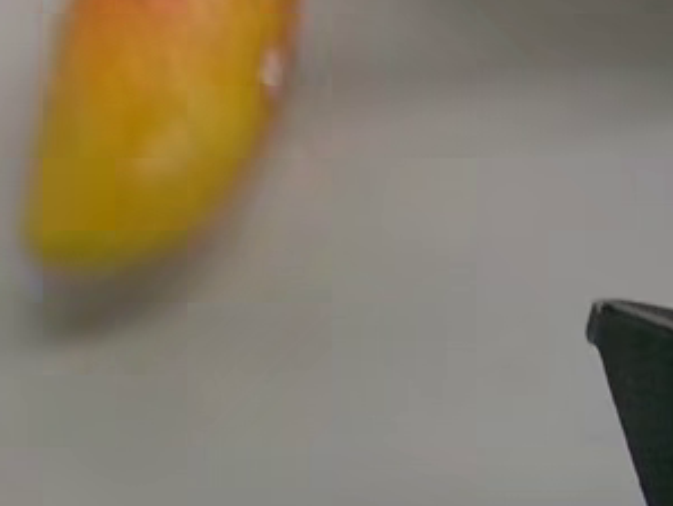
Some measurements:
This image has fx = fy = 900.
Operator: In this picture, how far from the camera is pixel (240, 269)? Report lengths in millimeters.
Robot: Around 215 mm.
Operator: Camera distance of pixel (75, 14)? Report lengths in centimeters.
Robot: Around 20.2 cm.
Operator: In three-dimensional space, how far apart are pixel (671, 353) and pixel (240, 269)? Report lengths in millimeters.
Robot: Around 134 mm.
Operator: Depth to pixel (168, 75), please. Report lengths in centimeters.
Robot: Around 18.8 cm.
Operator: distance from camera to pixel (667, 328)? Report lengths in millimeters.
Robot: Around 95 mm.
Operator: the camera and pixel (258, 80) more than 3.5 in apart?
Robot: Yep.
